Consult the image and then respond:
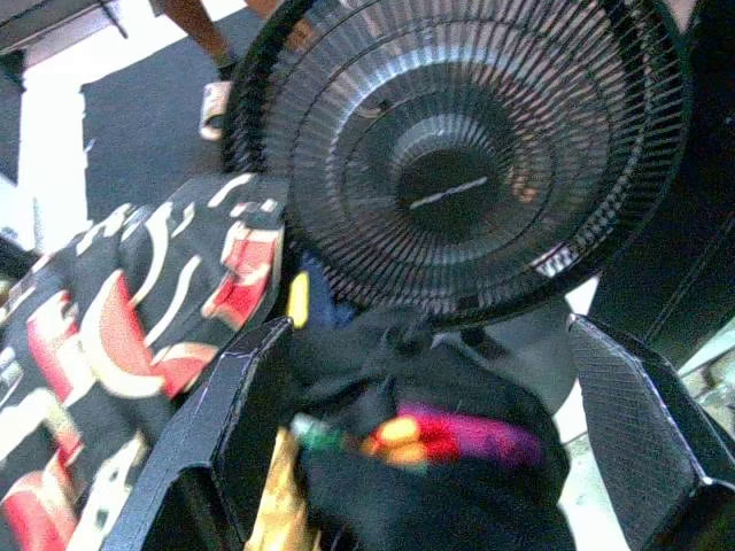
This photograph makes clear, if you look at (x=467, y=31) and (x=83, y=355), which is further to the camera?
(x=467, y=31)

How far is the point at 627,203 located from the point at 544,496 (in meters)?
0.256

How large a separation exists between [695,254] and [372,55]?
32.8 centimetres

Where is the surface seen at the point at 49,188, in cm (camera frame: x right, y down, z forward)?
(-83.5, -22.8, 120.7)

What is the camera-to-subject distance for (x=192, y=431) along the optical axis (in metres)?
0.072

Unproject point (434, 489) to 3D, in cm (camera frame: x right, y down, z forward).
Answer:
(2.5, 9.1, 20.3)

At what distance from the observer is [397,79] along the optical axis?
31.4 centimetres

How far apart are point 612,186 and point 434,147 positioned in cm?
15.4

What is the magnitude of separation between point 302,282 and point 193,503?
194mm

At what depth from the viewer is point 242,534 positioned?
0.260 ft

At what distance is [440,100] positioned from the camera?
0.326 m

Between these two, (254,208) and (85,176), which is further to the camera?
(85,176)

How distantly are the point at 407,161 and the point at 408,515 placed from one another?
243 mm

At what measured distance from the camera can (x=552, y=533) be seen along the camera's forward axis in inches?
8.82

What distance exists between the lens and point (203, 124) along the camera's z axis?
3.792ft

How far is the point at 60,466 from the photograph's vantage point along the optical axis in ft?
0.588

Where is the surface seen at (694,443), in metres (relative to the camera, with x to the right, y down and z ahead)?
(0.045, 0.024, 0.068)

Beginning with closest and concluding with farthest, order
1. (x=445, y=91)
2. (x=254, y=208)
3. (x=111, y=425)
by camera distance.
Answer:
(x=111, y=425), (x=254, y=208), (x=445, y=91)

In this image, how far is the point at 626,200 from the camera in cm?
38.5

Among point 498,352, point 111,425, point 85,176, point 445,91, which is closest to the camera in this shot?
point 111,425

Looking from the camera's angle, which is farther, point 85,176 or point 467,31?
point 85,176

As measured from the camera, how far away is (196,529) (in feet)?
0.230

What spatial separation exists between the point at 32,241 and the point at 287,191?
1017 millimetres
